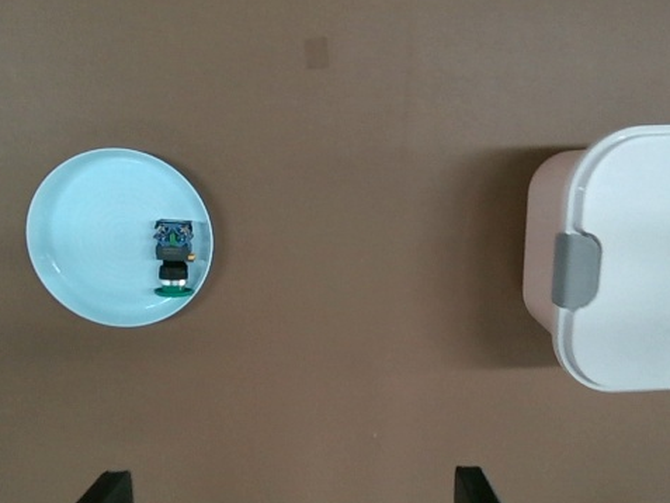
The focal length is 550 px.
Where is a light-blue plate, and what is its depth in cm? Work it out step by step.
Pixel: (97, 205)
Edge pixels: (53, 171), (185, 303)
Apparent span = √((185 − 53)² + (303 − 171)²) = 187 px
Actual span ≈ 18.5 cm
Depth = focal length × actual span ÷ apparent span = 550 × 18.5 ÷ 187 = 54.4 cm
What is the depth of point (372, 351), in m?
0.625
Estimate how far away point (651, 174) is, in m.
0.451
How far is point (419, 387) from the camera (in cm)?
64.1
